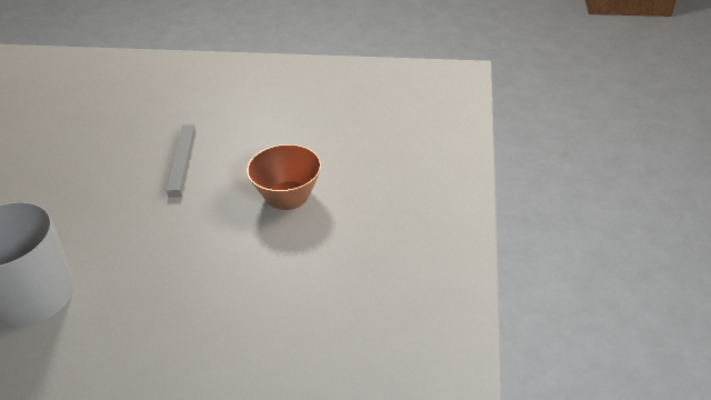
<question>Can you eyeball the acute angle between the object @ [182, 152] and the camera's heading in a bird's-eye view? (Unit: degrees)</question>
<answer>1</answer>
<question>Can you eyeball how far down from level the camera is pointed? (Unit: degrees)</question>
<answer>42</answer>
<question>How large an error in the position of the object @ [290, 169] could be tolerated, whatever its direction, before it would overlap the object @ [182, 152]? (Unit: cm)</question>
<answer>11</answer>
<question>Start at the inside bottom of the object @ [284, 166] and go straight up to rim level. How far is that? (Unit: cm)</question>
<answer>5</answer>
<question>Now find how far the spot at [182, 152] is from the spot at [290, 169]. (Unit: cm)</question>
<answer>17</answer>
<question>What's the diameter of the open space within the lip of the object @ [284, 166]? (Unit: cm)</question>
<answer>10</answer>
